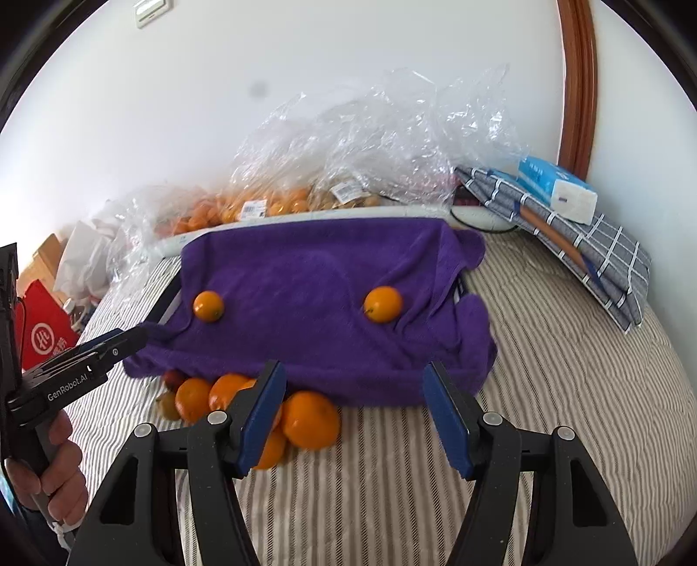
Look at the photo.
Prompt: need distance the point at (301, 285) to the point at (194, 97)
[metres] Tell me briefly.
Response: 0.425m

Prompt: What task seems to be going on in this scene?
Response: Oranges seem to be getting moved onto or off a purple cloth.

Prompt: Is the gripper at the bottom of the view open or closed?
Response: It is open.

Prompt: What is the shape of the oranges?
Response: The oranges are round, like balls.

